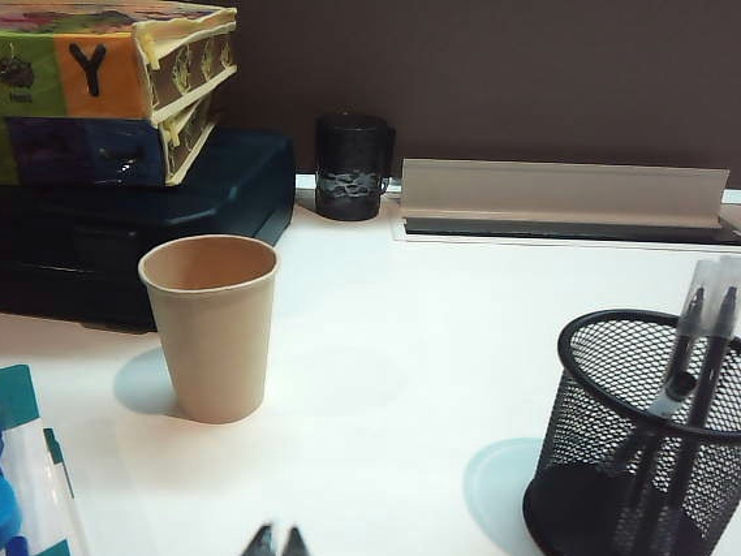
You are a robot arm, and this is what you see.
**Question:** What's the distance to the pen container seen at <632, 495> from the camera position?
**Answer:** around 23.7 centimeters

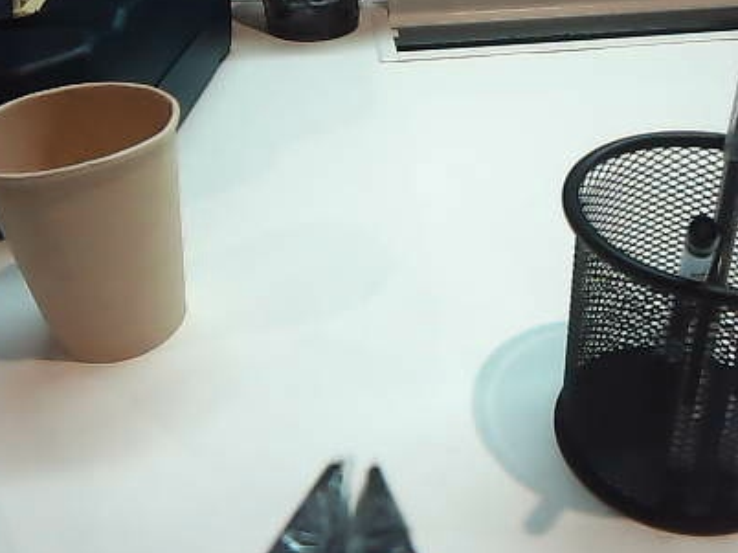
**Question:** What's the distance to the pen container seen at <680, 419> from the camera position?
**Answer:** around 24.6 centimeters

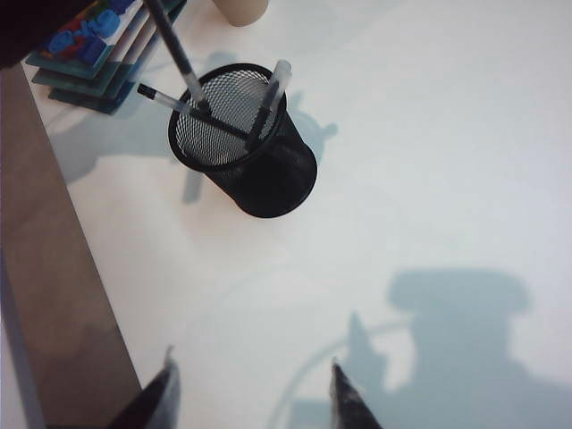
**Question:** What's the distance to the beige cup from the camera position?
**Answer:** around 44.8 centimeters

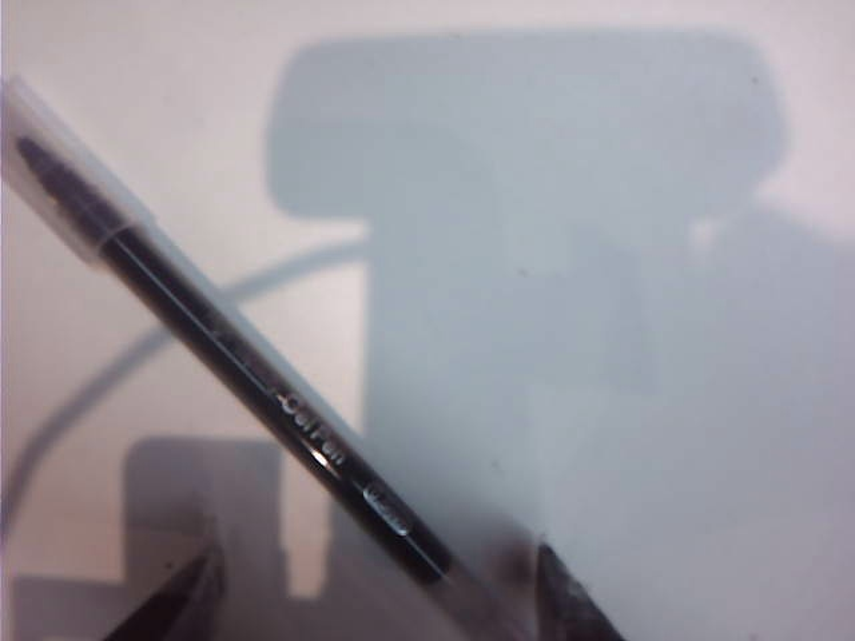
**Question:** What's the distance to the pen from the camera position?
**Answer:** around 10.7 centimeters

